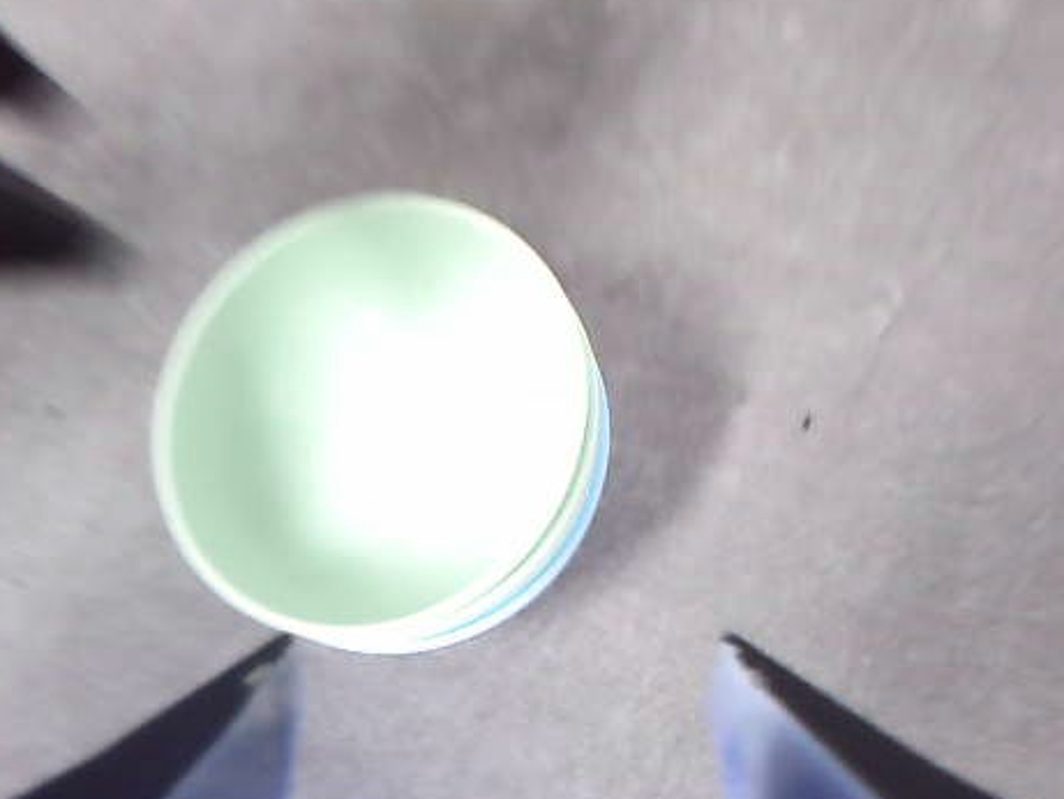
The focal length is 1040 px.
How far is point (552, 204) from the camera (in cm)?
41.5
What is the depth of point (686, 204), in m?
0.401
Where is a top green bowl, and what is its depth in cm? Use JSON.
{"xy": [370, 407], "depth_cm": 37.9}
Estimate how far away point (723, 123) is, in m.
0.409
